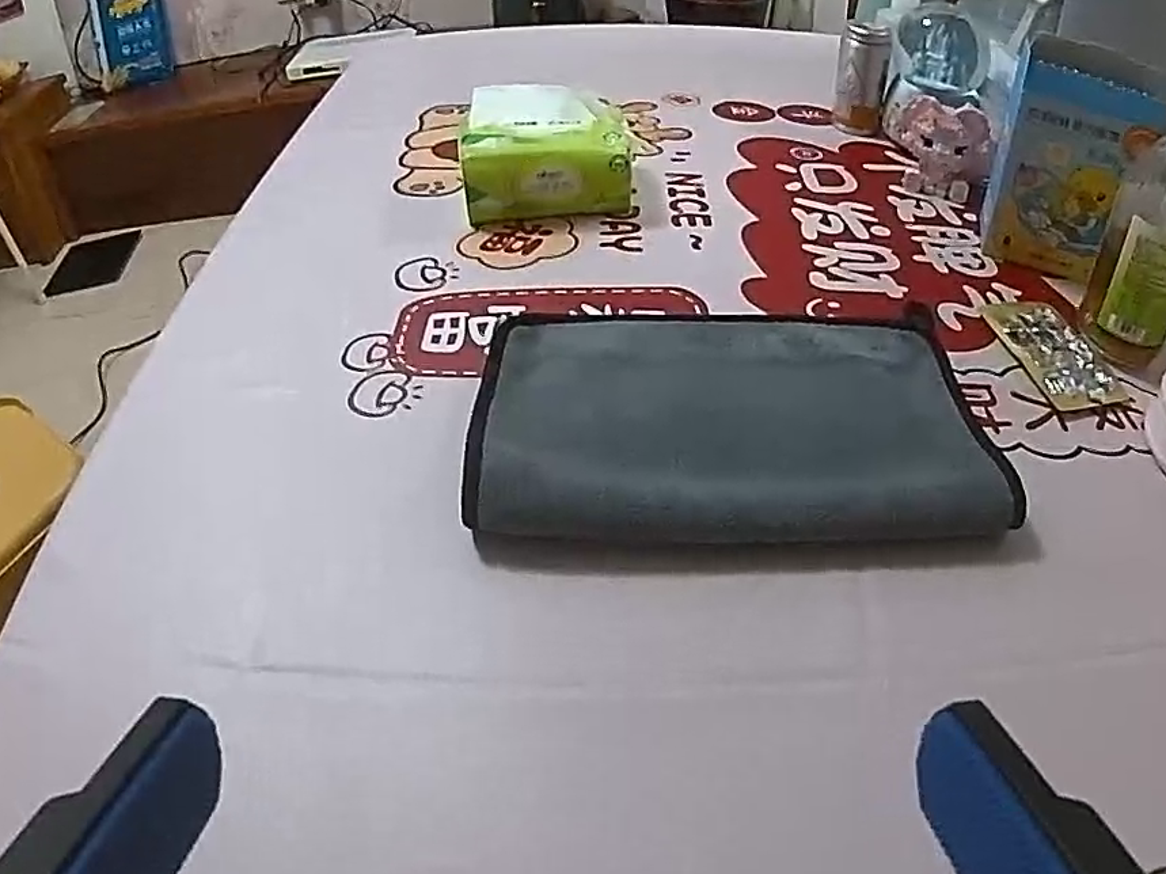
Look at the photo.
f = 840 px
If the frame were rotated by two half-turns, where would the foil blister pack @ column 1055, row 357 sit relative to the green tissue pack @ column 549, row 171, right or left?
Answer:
right
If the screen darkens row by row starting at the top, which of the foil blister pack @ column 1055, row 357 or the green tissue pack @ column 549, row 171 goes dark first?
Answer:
the green tissue pack
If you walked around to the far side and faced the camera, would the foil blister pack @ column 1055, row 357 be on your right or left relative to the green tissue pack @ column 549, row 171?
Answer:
left
